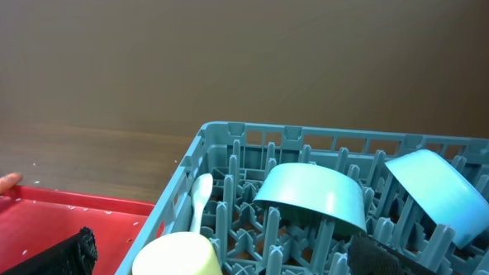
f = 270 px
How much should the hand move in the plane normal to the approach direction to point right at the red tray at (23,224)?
Left: 27.5 centimeters; down: 17.6 centimeters.

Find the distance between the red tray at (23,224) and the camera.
About 36.5 centimeters.

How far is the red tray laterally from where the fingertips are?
Left: 27.5 centimeters.

